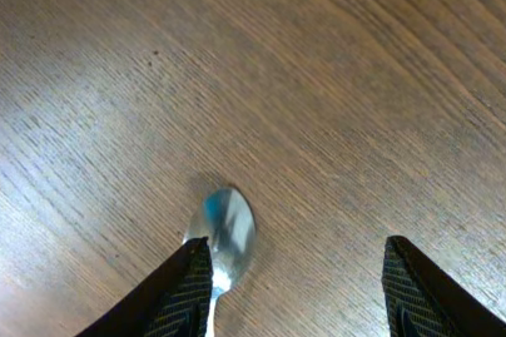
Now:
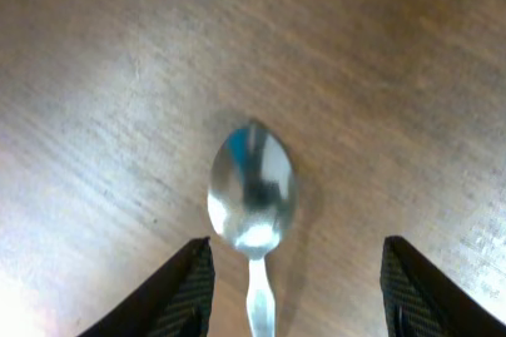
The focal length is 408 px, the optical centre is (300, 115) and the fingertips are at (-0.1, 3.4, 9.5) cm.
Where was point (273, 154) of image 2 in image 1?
[242, 212]
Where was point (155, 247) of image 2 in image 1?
[109, 281]
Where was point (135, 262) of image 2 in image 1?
[83, 294]
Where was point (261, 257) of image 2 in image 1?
[215, 297]
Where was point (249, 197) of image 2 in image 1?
[217, 245]
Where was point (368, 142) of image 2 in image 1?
[318, 215]
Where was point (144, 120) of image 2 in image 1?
[136, 168]
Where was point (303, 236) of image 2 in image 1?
[250, 284]
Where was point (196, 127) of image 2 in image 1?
[181, 181]
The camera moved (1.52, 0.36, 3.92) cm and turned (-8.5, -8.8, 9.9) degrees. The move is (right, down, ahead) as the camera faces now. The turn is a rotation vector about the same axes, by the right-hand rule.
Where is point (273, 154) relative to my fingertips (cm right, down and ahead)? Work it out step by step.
Same point in image 1: (242, 212)
Lens distortion: small
Corrected for the turn = (242, 212) rotated by (8.5, 8.8, -9.9) degrees = (317, 152)
Disparity in x = 317 - 273 = 44 px
Pixels from centre = 317 - 300 = 17 px
Depth = (focal length * move right - pixels from centre * move ahead) / disparity = (408 * 1.52 - 17 * 3.92) / 44 = (620.16 - 66.64) / 44 = 553.52 / 44 = 12.6 cm
Right of the camera = (x - centre x) * depth / focal length = (273 - 300) * 12.6 / 408 = -0.8 cm
Down from the camera = (y - centre y) * depth / focal length = (154 - 115) * 12.6 / 408 = 1.2 cm
From the fingertips = (right, down, depth) - fingertips = (-0.8, 1.2, 12.6) - (-0.1, 3.4, 9.5) = (-0.7, -2.2, 3.1) cm
Would closing now pinch that exact spot? no
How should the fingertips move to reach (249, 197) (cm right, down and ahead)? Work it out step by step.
Same point in image 1: (217, 245)
Lens distortion: small
Corrected for the turn = (217, 245) rotated by (8.5, 8.8, -9.9) degrees = (300, 186)
Disparity in x = 300 - 249 = 51 px
Pixels from centre = 300 - 300 = 0 px
Depth = (focal length * move right - pixels from centre * move ahead) / disparity = (408 * 1.52 - 0 * 3.92) / 51 = (620.16 - 0) / 51 = 620.16 / 51 = 12.2 cm
Right of the camera = (x - centre x) * depth / focal length = (249 - 300) * 12.2 / 408 = -1.5 cm
Down from the camera = (y - centre y) * depth / focal length = (197 - 115) * 12.2 / 408 = 2.5 cm
From the fingertips = (right, down, depth) - fingertips = (-1.5, 2.5, 12.2) - (-0.1, 3.4, 9.5) = (-1.4, -0.9, 2.7) cm
Would closing now pinch that exact spot? no
